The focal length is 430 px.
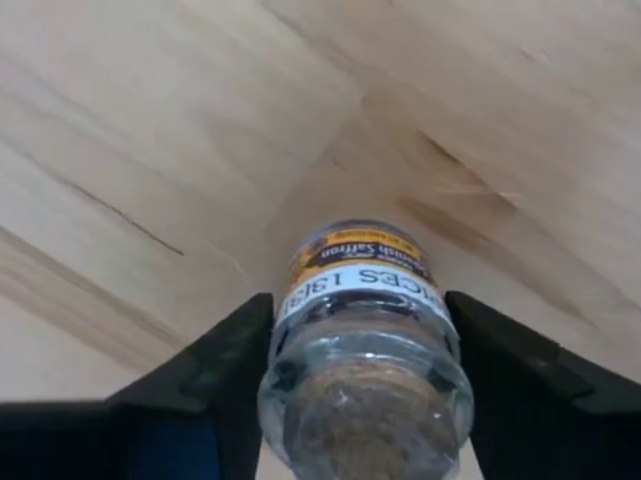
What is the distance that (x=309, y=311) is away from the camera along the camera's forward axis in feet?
0.266

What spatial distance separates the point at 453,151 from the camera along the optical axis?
10.4cm

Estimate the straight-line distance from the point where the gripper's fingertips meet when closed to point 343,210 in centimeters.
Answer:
2.7

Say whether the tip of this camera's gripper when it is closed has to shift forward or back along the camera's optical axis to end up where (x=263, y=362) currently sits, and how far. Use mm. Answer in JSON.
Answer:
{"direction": "back", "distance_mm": 25}

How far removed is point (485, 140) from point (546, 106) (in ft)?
0.049

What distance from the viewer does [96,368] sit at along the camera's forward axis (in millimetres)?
142

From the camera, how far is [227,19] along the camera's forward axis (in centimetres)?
9.5

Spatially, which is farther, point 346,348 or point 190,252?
point 190,252

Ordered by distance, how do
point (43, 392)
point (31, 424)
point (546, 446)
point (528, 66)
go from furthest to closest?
point (43, 392) → point (528, 66) → point (546, 446) → point (31, 424)

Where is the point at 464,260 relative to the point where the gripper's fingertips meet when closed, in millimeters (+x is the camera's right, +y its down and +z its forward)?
(27, -13, 6)

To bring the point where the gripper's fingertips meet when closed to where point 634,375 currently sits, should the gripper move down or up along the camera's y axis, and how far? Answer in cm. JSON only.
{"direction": "down", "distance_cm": 2.2}

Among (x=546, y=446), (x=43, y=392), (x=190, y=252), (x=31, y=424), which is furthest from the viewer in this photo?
(x=43, y=392)

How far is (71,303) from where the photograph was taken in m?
0.132

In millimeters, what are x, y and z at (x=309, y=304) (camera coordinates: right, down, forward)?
(-2, 12, 82)

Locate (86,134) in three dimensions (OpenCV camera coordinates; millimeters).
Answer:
(-59, -27, 109)

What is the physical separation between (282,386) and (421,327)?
1.04 inches

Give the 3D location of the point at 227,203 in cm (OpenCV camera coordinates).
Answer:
(-2.4, -1.0, 11.4)

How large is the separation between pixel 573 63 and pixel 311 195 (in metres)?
0.066

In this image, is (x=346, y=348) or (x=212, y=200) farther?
(x=212, y=200)

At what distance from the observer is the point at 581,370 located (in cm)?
6.6

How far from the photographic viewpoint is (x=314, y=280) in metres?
0.087

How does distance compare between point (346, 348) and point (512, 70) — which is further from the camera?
point (512, 70)

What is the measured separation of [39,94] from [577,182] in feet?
0.439

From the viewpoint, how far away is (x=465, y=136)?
10.2cm

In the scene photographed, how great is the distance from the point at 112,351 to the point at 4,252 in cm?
4.3

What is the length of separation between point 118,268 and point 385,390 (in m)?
0.091

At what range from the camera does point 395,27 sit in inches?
3.68
